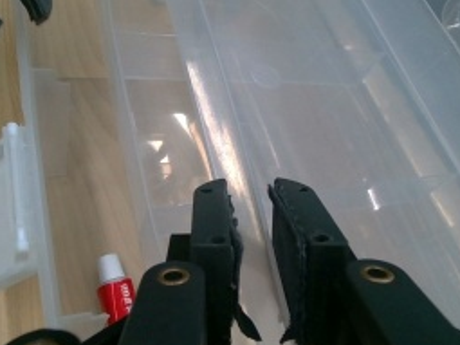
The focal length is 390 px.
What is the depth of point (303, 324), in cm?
8.0
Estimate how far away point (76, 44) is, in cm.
34.3
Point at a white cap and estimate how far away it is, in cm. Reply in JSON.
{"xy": [110, 268], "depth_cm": 23.4}
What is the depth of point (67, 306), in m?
0.234
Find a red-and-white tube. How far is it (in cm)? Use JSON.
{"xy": [116, 291], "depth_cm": 22.6}
